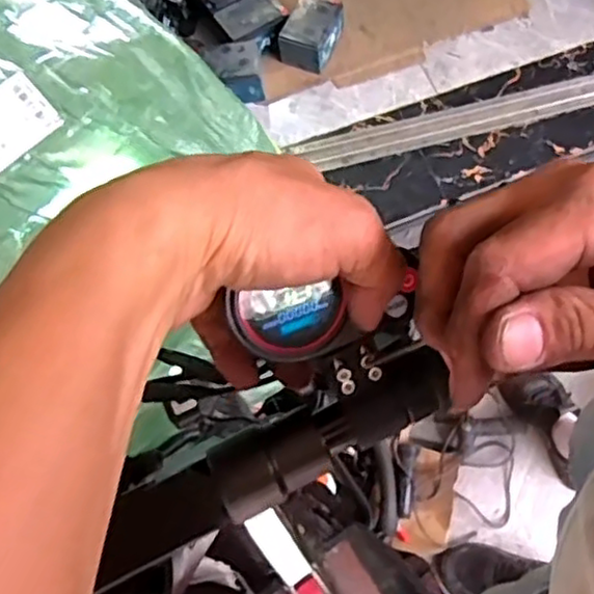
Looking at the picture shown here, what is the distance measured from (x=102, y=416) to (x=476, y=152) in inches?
54.71

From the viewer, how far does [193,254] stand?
23.6 centimetres

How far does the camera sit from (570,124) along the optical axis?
147.1 centimetres

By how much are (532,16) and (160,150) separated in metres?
1.113

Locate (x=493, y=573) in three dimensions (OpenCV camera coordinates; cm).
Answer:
(34.4, 47.3, 122.7)

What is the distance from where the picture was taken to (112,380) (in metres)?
0.201

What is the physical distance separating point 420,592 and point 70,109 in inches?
28.15

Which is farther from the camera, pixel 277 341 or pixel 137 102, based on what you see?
pixel 137 102

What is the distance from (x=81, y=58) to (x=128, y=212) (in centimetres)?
69.8

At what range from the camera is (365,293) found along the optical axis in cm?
28.4

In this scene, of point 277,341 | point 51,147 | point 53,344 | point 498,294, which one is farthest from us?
point 51,147

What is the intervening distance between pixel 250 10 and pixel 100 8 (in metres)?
0.769

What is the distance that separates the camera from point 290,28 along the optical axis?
151.8cm

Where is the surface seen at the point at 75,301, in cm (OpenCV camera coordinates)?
(-5.8, 0.0, 19.8)

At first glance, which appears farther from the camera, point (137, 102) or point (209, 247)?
point (137, 102)

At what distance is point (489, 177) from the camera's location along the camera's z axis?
145.6cm

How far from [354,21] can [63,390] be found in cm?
157.9

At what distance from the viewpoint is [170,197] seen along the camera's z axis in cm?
22.3

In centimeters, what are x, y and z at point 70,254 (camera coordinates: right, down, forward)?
(-6.2, -1.3, 20.2)

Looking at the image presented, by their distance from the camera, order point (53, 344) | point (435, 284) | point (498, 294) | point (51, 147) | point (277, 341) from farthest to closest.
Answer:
point (51, 147), point (277, 341), point (435, 284), point (498, 294), point (53, 344)

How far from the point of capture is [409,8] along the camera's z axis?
5.283 ft

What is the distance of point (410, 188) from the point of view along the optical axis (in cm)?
146.5

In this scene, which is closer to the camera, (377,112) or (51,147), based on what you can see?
(51,147)
